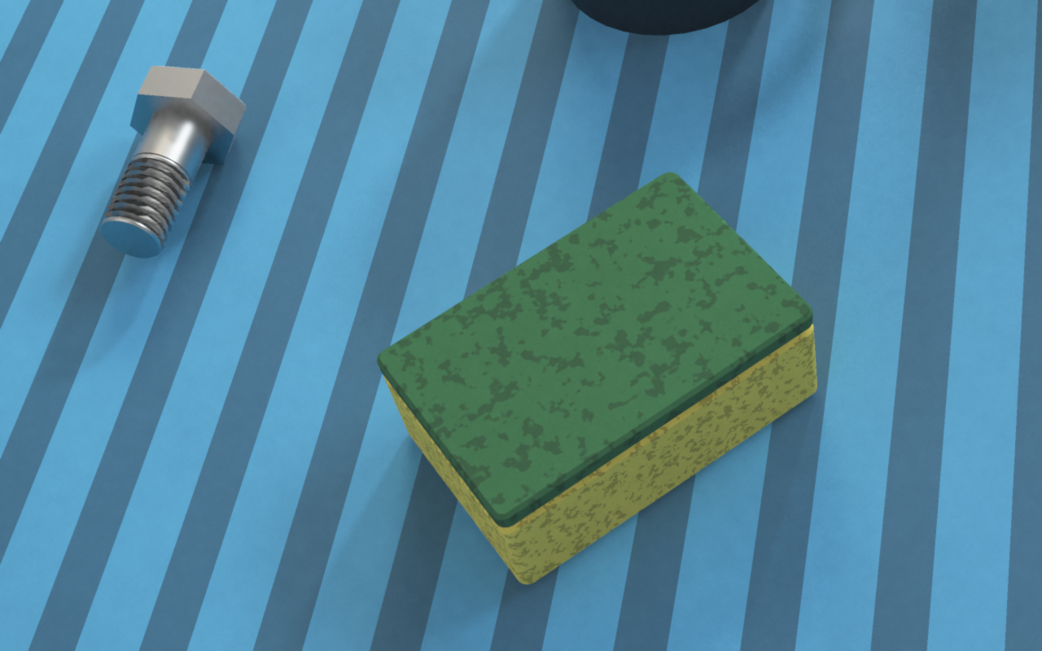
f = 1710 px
Of the two, the sponge seen at (601,373) and the bolt seen at (169,154), the farther is the bolt.
The point at (660,98) is at a depth of 522 mm.
The picture puts the point at (741,248) at a depth of 438 mm.
The point at (692,443) appears at a camera distance of 432 mm.
